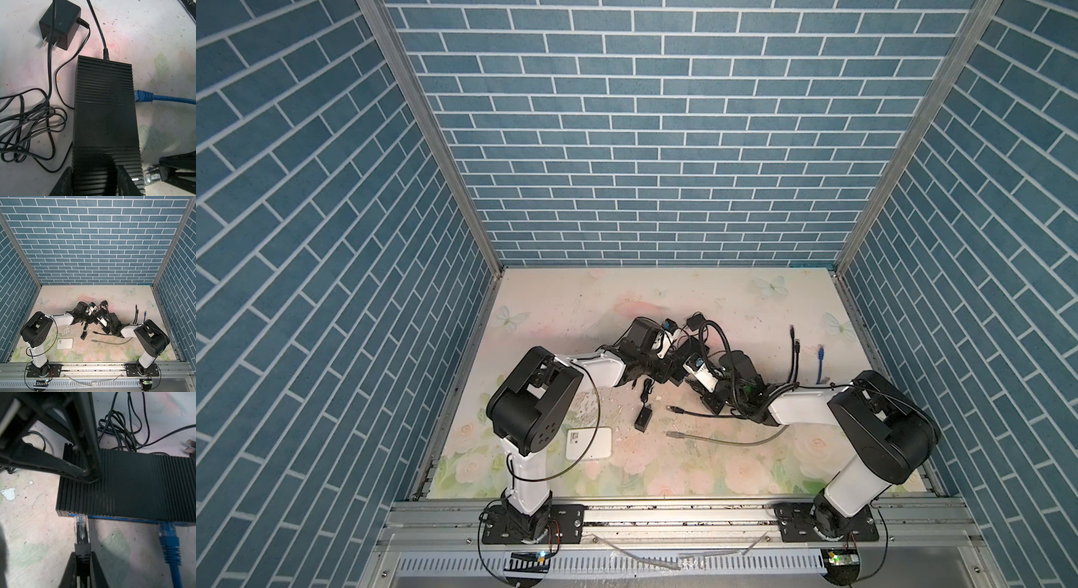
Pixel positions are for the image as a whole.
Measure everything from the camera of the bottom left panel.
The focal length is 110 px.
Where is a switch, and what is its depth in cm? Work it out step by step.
Location: (134, 483)
Edge pixels: (134, 517), (138, 452)
Size in pixels = √((138 - 134)² + (517 - 452)²) = 65 px
True size ≈ 6.5 cm
Distance = focal length · true size / size in pixels = 110 · 6.5 / 65 = 11.0 cm
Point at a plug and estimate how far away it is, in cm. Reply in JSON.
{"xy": [81, 531], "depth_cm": 9.1}
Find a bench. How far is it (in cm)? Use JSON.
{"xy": [24, 510], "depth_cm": 11.6}
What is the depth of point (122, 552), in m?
0.110
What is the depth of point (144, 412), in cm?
18.2
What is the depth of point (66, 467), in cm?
8.1
